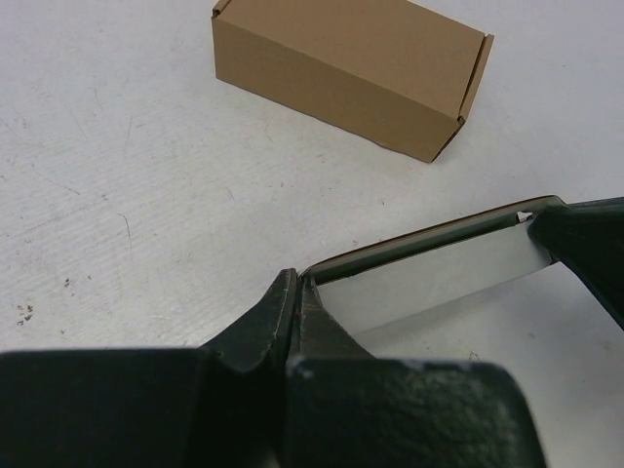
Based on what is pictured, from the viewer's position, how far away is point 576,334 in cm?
25.2

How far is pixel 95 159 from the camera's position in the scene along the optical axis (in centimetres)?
25.3

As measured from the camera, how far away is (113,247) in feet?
0.76

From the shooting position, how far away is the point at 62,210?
0.776 ft

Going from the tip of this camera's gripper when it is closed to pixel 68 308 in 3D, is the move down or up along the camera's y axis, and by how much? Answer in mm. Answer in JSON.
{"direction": "down", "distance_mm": 23}

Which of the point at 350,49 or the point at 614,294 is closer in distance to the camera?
the point at 614,294

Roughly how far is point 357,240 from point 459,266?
96 millimetres

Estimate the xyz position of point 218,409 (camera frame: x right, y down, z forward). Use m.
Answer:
(-0.010, 0.019, 0.043)

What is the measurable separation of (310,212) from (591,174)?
0.23 metres

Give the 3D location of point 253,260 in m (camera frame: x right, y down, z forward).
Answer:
(-0.036, 0.014, 0.241)

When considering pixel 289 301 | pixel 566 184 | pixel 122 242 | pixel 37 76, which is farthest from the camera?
pixel 566 184

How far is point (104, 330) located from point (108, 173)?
0.10m

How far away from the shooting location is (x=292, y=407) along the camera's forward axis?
31 millimetres

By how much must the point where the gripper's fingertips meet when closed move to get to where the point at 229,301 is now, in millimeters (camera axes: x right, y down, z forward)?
(-43, 21, 80)

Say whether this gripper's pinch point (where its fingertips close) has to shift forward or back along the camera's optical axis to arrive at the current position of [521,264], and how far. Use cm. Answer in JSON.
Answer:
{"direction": "forward", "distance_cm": 2.5}

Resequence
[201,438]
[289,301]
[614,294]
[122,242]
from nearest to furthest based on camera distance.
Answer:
1. [201,438]
2. [289,301]
3. [614,294]
4. [122,242]

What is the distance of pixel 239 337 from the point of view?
0.09 meters

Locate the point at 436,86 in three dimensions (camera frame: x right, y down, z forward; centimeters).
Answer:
(8.3, -10.0, 25.1)

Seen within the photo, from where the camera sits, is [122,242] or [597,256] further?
[122,242]

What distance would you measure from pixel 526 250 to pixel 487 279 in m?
0.03

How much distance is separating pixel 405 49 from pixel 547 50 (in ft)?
0.63

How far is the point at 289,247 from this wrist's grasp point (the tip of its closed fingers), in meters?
0.10

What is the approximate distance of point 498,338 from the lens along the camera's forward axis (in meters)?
0.24

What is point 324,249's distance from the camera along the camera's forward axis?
0.823 feet

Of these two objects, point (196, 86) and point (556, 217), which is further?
point (196, 86)

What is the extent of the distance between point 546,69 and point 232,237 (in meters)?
0.32

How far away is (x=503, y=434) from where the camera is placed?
0.03m
